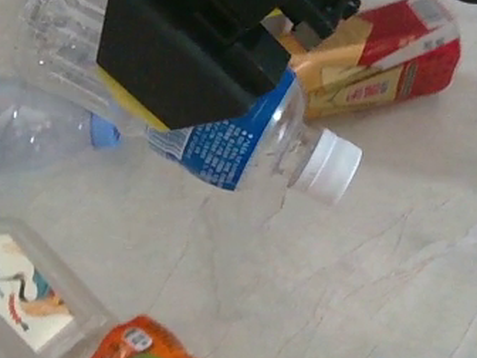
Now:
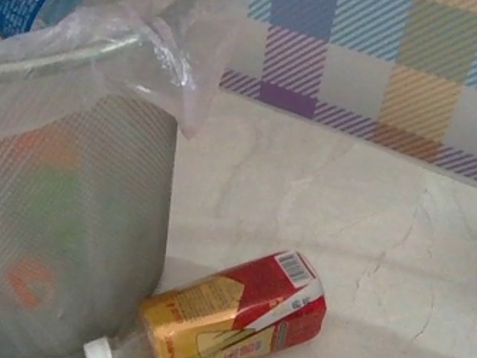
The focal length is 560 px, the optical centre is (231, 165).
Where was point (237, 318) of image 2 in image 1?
[364, 54]
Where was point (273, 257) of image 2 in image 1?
[406, 1]
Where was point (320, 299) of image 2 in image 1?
[454, 42]
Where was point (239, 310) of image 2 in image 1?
[366, 46]
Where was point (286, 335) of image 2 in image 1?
[413, 82]
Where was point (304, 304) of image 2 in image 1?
[437, 46]
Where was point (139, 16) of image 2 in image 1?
out of view
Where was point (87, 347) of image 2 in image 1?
hidden
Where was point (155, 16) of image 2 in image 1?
out of view
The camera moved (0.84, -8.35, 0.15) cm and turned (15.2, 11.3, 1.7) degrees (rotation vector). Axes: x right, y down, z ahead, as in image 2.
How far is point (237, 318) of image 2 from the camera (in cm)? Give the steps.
In image 1: (364, 54)
Lens distortion: small
Corrected for the turn = (364, 54) rotated by (-15.2, -11.3, -1.7) degrees = (248, 203)
Parallax in y = 203 - 318 = -115 px
Pixels from centre = 203 - 165 = 38 px
Depth = (focal length * move down - pixels from centre * move ahead) / parallax = (560 * (-8.35) - 38 * 0.15) / (-115) = (-4676 - 5.7) / (-115) = -4681.7 / (-115) = 40.7 cm
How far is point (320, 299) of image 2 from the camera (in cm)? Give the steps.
In image 1: (454, 42)
Lens distortion: small
Corrected for the turn = (454, 42) rotated by (-15.2, -11.3, -1.7) degrees = (329, 191)
Parallax in y = 191 - 299 = -108 px
Pixels from centre = 191 - 165 = 26 px
Depth = (focal length * move down - pixels from centre * move ahead) / parallax = (560 * (-8.35) - 26 * 0.15) / (-108) = (-4676 - 3.9) / (-108) = -4679.9 / (-108) = 43.3 cm
